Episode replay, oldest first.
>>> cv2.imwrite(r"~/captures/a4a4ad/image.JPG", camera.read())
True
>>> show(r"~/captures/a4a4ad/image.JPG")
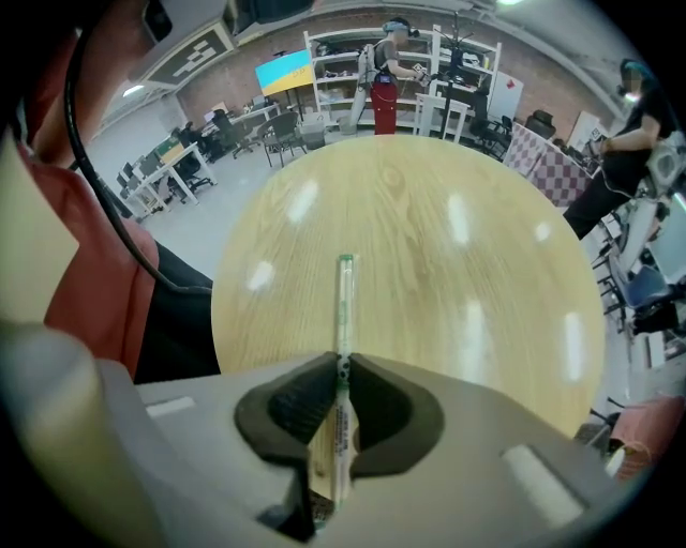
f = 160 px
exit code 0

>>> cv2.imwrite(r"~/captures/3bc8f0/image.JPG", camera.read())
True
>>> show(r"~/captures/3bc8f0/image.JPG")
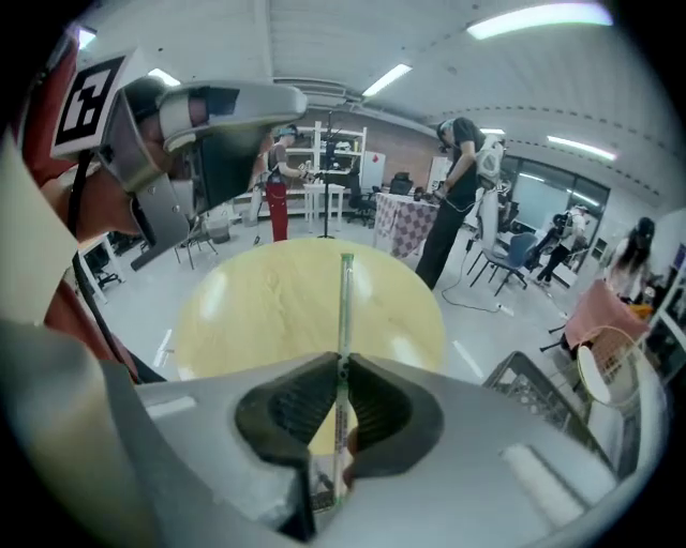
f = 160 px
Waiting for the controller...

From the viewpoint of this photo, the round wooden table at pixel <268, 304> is 320 millimetres away.
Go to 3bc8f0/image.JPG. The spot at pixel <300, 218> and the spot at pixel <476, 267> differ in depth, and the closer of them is the spot at pixel <476, 267>.
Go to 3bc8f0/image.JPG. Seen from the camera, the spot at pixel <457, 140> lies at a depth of 770 millimetres.
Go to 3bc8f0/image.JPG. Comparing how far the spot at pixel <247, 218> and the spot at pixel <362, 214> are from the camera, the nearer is the spot at pixel <247, 218>.
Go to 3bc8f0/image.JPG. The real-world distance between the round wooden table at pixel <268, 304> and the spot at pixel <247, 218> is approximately 3140 millimetres.
